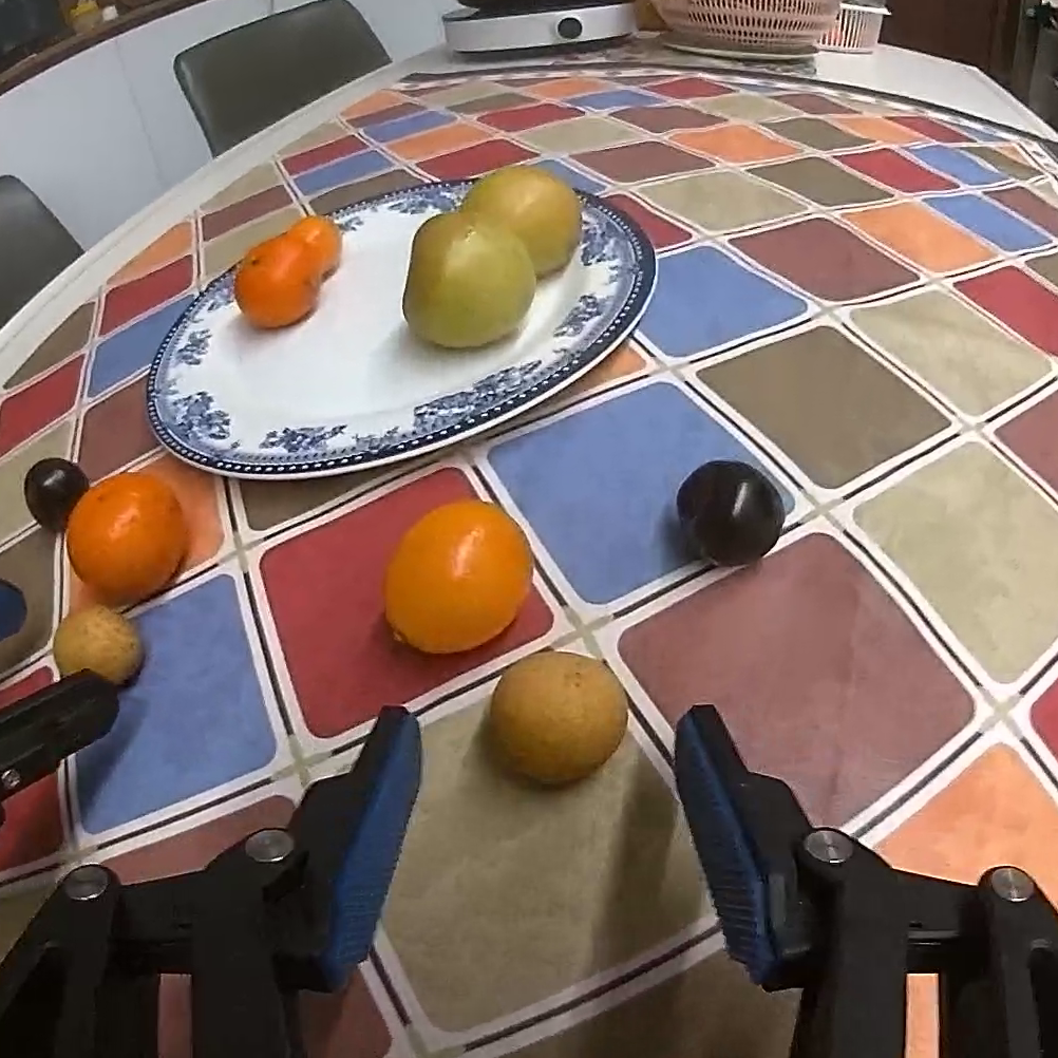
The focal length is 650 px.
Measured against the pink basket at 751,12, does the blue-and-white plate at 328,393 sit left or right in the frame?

left

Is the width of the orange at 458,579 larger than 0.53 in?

yes

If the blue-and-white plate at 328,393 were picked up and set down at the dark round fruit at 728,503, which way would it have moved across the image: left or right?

right

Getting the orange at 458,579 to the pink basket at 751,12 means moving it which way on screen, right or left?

right

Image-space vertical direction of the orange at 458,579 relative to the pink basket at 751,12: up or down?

down

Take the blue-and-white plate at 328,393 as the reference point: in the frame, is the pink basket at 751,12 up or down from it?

up

